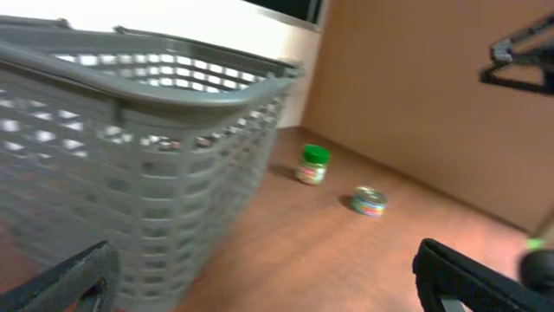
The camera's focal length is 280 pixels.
[request] To drag the small tin can at (368, 200) toward the middle of the image, which side of it do you hold, left or right?
[reply] left
[request] If the small tin can at (368, 200) swapped spots with whatever lies at the centre of the frame, would the centre item head right or left?
[reply] right
